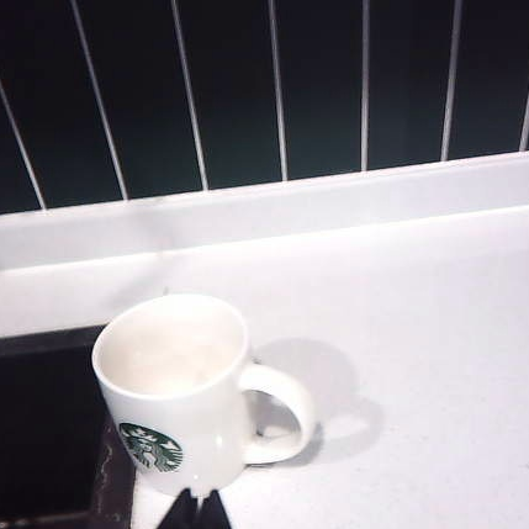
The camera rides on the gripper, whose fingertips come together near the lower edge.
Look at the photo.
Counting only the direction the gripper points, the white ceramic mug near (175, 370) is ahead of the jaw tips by 21.2 cm.
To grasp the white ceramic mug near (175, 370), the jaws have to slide left.
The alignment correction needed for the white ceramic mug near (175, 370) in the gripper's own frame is 4.8 cm left and 14.4 cm down.
